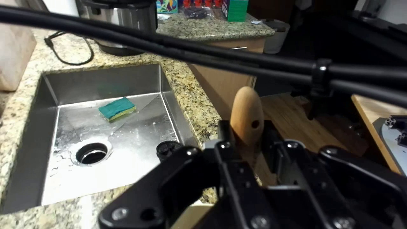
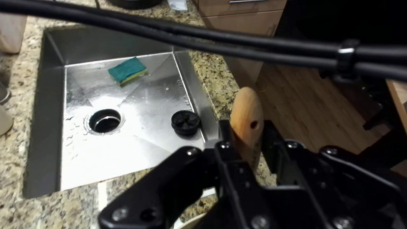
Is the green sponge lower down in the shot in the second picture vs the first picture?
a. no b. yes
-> a
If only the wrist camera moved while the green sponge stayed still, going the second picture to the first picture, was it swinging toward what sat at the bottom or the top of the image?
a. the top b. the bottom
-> a
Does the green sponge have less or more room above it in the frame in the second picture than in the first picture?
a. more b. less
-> b
